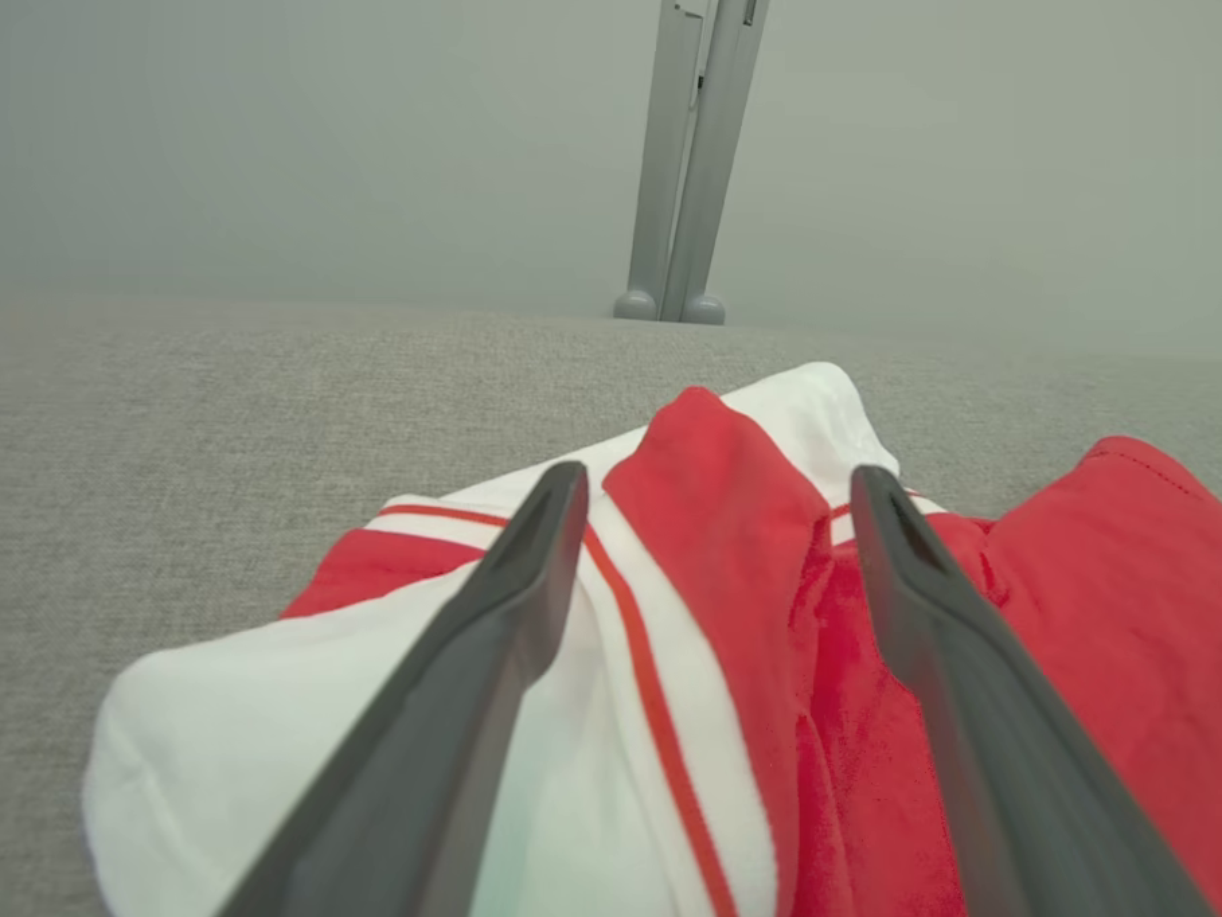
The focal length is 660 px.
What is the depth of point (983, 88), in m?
0.550
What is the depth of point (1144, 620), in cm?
17.0
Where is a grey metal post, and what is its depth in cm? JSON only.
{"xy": [703, 152], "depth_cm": 54.5}
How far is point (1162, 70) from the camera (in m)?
0.565
